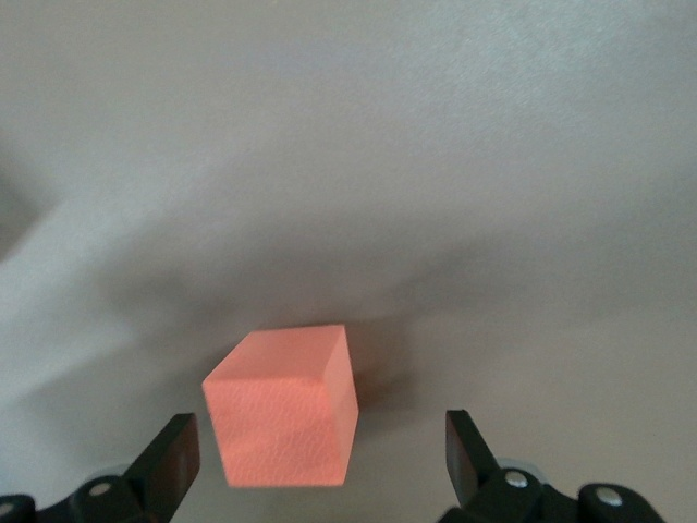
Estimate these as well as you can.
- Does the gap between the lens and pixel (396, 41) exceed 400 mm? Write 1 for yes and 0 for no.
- 0
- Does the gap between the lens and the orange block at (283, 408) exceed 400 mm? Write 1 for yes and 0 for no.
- 0
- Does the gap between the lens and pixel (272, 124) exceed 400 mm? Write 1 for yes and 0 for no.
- 0
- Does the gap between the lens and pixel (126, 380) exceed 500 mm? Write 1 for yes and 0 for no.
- 0
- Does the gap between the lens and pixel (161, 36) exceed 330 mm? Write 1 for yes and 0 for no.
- 0
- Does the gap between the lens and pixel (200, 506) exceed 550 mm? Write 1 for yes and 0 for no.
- 0
